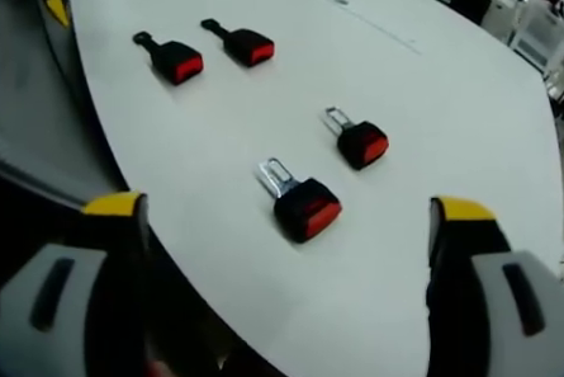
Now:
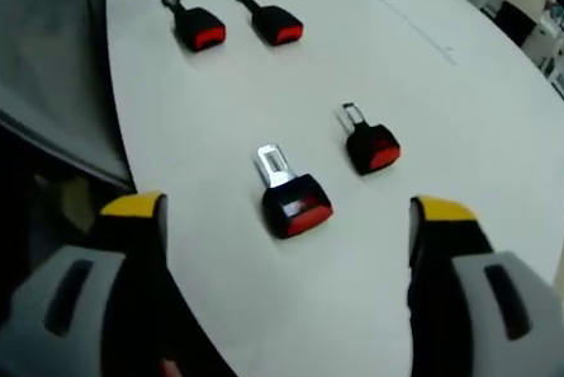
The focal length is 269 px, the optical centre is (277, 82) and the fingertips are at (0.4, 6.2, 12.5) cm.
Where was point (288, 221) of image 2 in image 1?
[304, 225]
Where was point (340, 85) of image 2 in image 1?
[318, 91]
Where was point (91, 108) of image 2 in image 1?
[83, 148]
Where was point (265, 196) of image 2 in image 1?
[276, 206]
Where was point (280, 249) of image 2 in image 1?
[301, 251]
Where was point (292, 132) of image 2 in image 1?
[283, 142]
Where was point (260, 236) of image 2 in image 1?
[279, 243]
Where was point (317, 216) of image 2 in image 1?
[329, 215]
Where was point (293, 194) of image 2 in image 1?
[302, 200]
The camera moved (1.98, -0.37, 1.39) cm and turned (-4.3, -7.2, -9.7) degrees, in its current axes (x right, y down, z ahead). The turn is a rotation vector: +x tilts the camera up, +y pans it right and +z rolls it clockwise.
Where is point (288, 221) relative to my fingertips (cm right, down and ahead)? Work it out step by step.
In image 1: (304, 225)
Lens distortion: significant, but it mostly cancels in the depth
Without the rotation = (304, 225) rotated by (4.3, 7.2, 9.7) degrees = (314, 207)
Parallax in x = 314 - 288 = 26 px
Pixels from centre = 314 - 277 = 37 px
Depth = (focal length · move right - pixels from centre · move ahead) / parallax = (269 · 1.98 - 37 · 1.39) / 26 = (532.62 - 51.43) / 26 = 481.19 / 26 = 18.5 cm
Right of the camera ≈ 0.9 cm
Down from the camera ≈ 10.5 cm
Offset = (right, down, depth) - fingertips = (0.9, 10.5, 18.5) - (0.4, 6.2, 12.5) = (0.5, 4.3, 6.0) cm
Between the fingers? no
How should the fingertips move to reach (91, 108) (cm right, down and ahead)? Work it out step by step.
In image 1: (83, 148)
Lens distortion: too large to triangulate
Estimated depth ≈ 23.9 cm
Right of the camera ≈ -19.9 cm
Down from the camera ≈ 2.8 cm
Offset = (right, down, depth) - fingertips = (-19.9, 2.8, 23.9) - (0.4, 6.2, 12.5) = (-20.3, -3.4, 11.4) cm
Between the fingers? no
